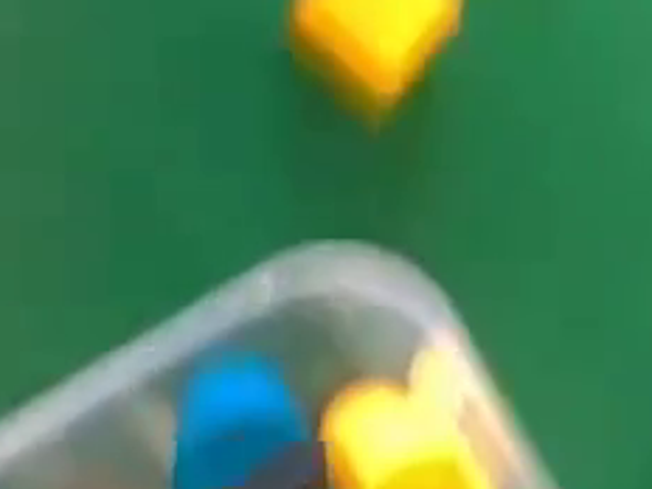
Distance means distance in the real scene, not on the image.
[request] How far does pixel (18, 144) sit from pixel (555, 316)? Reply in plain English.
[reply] That's roughly 147mm.
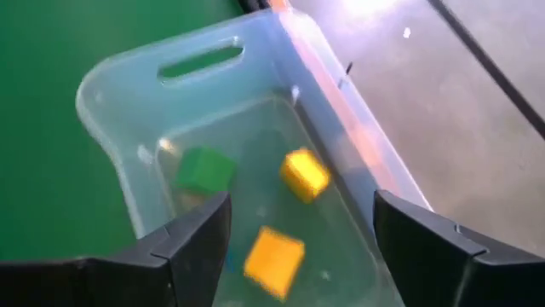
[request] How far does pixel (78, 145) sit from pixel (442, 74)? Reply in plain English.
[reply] That's roughly 315mm.
